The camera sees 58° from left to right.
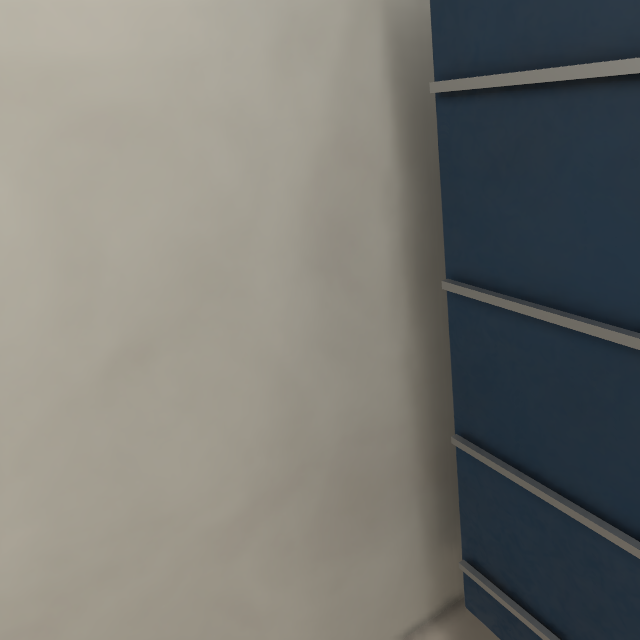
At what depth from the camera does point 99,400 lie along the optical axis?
887mm

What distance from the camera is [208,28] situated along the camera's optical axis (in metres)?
0.829

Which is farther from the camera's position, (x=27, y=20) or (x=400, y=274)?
(x=400, y=274)

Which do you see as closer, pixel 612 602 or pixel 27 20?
pixel 27 20

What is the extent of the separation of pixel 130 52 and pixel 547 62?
0.548 m

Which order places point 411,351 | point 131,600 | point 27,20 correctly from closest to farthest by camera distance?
point 27,20 < point 131,600 < point 411,351

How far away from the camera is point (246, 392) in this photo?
40.13 inches

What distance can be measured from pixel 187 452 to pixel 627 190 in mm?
766

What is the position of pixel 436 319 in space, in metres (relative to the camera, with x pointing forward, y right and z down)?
(1.214, 0.244, -0.001)

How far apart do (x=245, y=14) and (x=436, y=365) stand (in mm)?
768

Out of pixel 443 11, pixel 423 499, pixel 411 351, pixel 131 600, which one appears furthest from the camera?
pixel 423 499

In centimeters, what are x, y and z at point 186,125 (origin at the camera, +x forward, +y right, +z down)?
(84.8, -19.6, -28.5)

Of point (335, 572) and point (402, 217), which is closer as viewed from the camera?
point (402, 217)

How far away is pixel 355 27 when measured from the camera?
3.108ft

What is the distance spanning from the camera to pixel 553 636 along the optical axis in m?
1.054

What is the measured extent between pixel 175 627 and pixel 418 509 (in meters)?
0.580

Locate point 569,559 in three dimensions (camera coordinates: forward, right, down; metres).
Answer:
(0.972, 0.419, 0.402)

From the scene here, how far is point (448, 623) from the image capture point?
1.464 m

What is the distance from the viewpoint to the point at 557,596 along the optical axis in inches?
40.49

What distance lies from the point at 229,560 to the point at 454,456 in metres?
0.571

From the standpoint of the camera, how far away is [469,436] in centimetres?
110.6

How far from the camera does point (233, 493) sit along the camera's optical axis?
3.480 feet

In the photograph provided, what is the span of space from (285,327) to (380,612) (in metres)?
0.786
